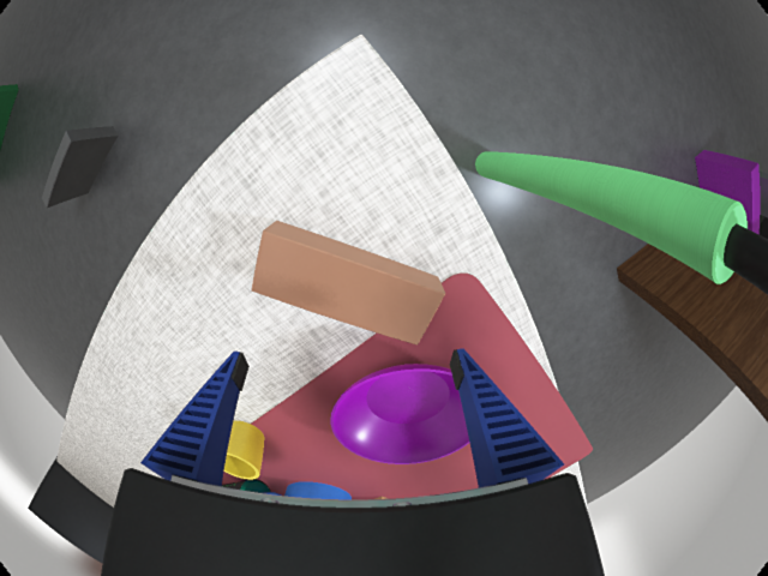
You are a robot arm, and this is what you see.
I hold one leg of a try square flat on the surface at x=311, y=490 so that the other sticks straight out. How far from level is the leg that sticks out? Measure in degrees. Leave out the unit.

4

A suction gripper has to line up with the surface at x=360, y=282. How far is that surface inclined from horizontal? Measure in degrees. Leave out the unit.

0

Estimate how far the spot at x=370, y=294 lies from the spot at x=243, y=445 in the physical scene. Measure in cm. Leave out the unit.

19.0

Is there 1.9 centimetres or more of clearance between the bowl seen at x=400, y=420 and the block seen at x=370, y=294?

Nope.

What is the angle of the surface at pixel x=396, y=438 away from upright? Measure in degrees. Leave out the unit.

46

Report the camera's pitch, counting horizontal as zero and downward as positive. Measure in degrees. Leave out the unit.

64

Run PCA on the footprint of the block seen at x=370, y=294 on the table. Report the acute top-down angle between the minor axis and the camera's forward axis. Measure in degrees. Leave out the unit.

21

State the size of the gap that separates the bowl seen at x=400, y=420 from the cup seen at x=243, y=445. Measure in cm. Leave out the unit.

9.0

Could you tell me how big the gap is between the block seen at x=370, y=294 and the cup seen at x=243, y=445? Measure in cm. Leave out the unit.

15.9

